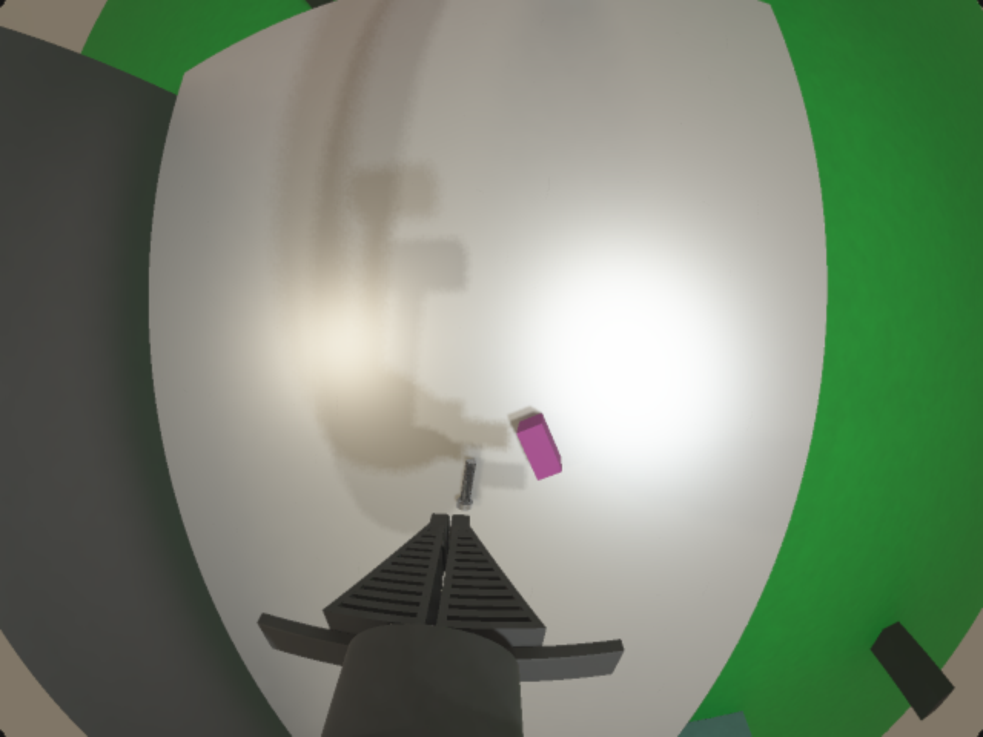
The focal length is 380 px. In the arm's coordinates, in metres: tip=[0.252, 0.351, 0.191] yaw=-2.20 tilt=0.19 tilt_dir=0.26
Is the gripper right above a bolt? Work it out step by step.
Bolt: pixel (467, 487)
Going straight down, the gripper lands at: (484, 453)
Gap right in the picture ≈ -0.010 m
Gap up in the picture ≈ -0.025 m
Picture right, in the arm's axes = (cos(yaw), sin(yaw)) = (cos(-2.20), sin(-2.20)) = (-0.589, -0.808)
Picture up, in the arm's axes = (-sin(yaw), cos(yaw)) = (0.808, -0.589)
Move = gap right * picture right + gap up * picture up = -0.010 * (-0.589, -0.808) + (-0.025) * (0.808, -0.589) = (-0.014, 0.023) m
Target = tip + move = (0.252, 0.351) + (-0.014, 0.023) = (0.238, 0.374) m
Length of the move = sqrt((-0.014)^2 + 0.023^2) = 0.027 m
Lined up (within 0.02 m)? 0.027 >= 0.02, so no
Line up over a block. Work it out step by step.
Block: pixel (539, 447)
Going straight down, the gripper lands at: (484, 453)
Gap right in the picture ≈ 0.040 m
Gap up in the picture ≈ 0.018 m
Picture right, in the arm's axes = (cos(yaw), sin(yaw)) = (cos(-2.20), sin(-2.20)) = (-0.589, -0.808)
Picture up, in the arm's axes = (-sin(yaw), cos(yaw)) = (0.808, -0.589)
Move = gap right * picture right + gap up * picture up = 0.040 * (-0.589, -0.808) + 0.018 * (0.808, -0.589) = (-0.009, -0.043) m
Target = tip + move = (0.252, 0.351) + (-0.009, -0.043) = (0.243, 0.308) m
Length of the move = sqrt((-0.009)^2 + (-0.043)^2) = 0.044 m
Already lined up (within 0.02 m)? 0.044 >= 0.02, so no
